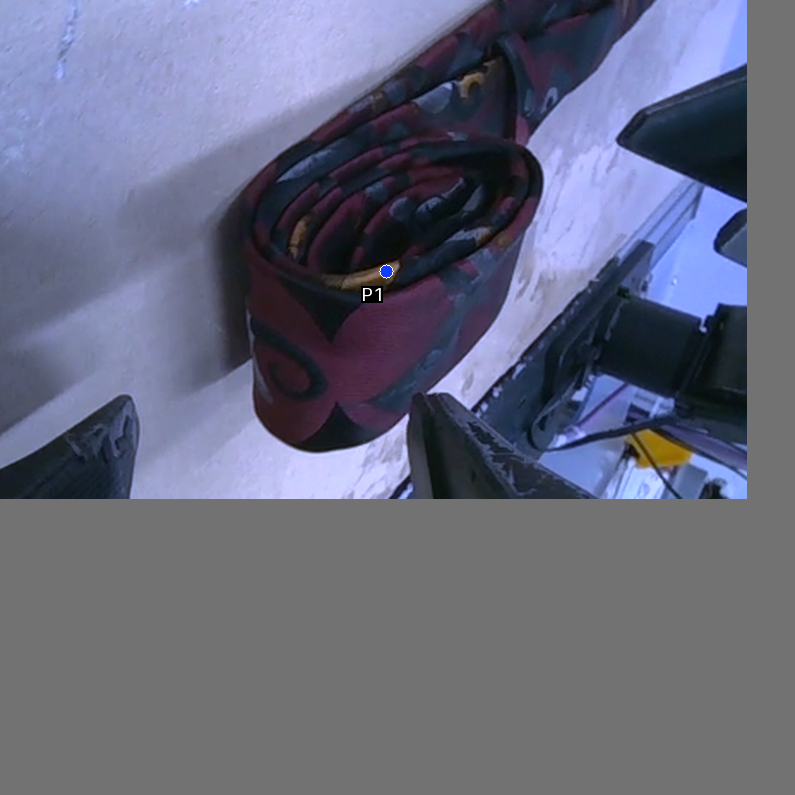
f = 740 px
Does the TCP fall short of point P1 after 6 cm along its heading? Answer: No
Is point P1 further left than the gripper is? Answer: No
